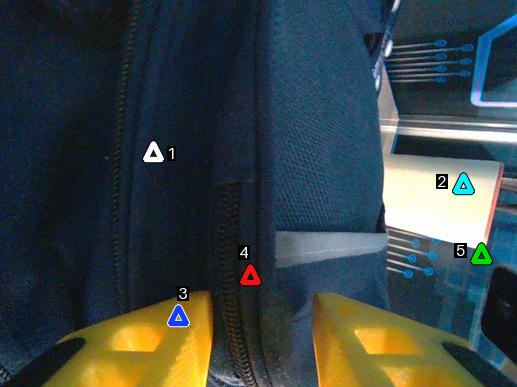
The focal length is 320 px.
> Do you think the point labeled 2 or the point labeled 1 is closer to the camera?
point labeled 1
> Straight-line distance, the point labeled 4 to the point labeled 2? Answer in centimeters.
48.9
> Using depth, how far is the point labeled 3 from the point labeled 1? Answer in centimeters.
4.7
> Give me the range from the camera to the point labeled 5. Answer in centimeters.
67.0
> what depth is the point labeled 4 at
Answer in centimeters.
7.9
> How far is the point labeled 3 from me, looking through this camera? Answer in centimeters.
7.4
